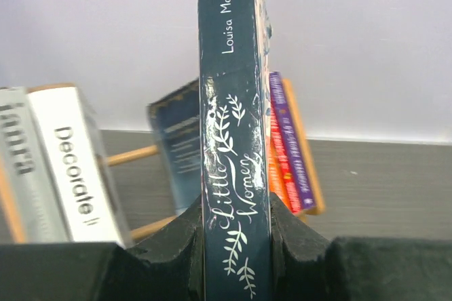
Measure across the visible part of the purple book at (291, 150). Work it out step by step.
Physical size ~ 18.7 cm
Edge pixels: (270, 72), (308, 209)
Size in the image = sqrt((308 - 270)**2 + (209 - 72)**2) = 142 px
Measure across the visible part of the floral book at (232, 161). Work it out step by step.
Physical size ~ 2.0 cm
Edge pixels: (201, 162), (266, 161)
Size in the image = sqrt((266 - 201)**2 + (162 - 161)**2) = 65 px
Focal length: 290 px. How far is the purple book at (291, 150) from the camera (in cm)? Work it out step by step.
Depth = focal length * physical size / size in the image = 290 * 18.7 / 142 = 38.2 cm
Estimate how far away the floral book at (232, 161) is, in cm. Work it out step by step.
Depth = focal length * physical size / size in the image = 290 * 2.0 / 65 = 8.9 cm
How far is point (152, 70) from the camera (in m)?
0.595
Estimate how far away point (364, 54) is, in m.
0.584
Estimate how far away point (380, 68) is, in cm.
60.5
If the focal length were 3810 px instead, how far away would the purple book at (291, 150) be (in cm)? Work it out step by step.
Depth = focal length * physical size / size in the image = 3810 * 18.7 / 142 = 501.7 cm
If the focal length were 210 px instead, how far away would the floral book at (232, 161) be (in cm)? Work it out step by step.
Depth = focal length * physical size / size in the image = 210 * 2.0 / 65 = 6.5 cm
